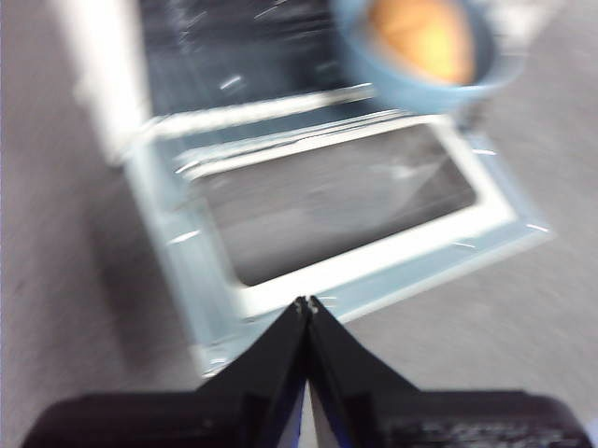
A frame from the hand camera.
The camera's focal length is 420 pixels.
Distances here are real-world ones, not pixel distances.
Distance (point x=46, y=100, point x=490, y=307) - 0.40 meters
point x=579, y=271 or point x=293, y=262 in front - point x=293, y=262
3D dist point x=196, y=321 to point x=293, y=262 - 0.10 meters
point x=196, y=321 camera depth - 0.25 meters
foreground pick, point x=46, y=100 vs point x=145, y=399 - point x=145, y=399
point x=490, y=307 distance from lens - 0.35 meters
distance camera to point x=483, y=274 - 0.37 meters
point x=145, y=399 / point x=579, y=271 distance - 0.44 meters
